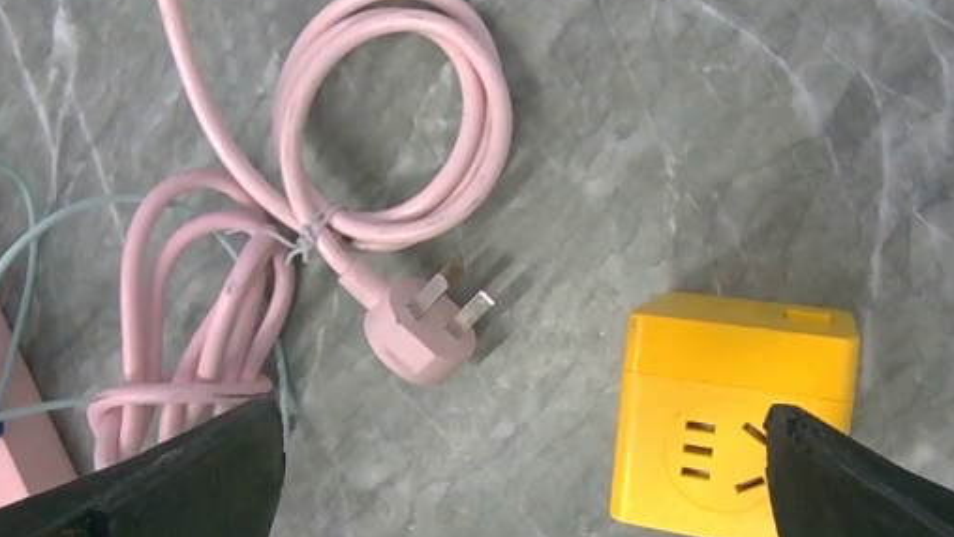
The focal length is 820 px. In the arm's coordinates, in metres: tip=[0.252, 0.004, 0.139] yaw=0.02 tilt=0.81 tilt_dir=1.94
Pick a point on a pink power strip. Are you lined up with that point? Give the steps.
Pink power strip: at (19, 466)
Spot straight below the gripper: (623, 353)
Error right in the image ≈ -0.268 m
Error up in the image ≈ -0.069 m
Image right, in the arm's axes = (cos(yaw), sin(yaw)) = (cos(0.02), sin(0.02)) = (1.000, 0.020)
Image up, in the arm's axes = (-sin(yaw), cos(yaw)) = (-0.020, 1.000)
Move = error right × image right + error up × image up = -0.268 × (1.000, 0.020) + (-0.069) × (-0.020, 1.000) = (-0.267, -0.074) m
New position = tip + move = (0.252, 0.004) + (-0.267, -0.074) = (-0.015, -0.070) m
Distance to move = √((-0.267)² + (-0.074)²) = 0.277 m
Lined up (within 0.02 m)? 0.277 ≥ 0.02, so no
